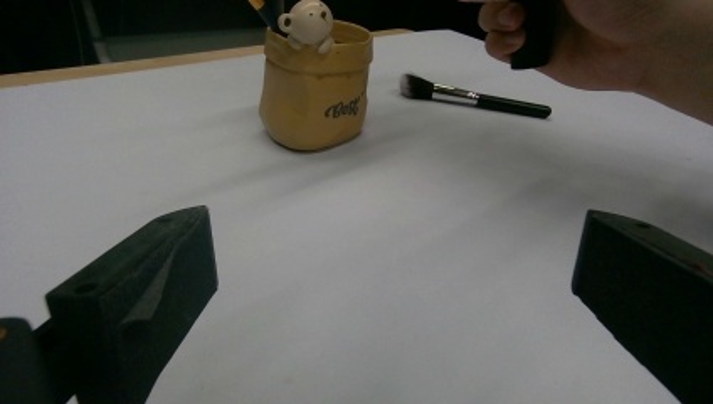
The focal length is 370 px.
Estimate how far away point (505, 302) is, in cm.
18.2
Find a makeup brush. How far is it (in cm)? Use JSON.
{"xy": [419, 88], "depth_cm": 36.7}
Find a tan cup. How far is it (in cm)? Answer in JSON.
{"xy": [313, 101], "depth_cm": 25.0}
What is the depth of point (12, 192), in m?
0.211
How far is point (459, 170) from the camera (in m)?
0.276
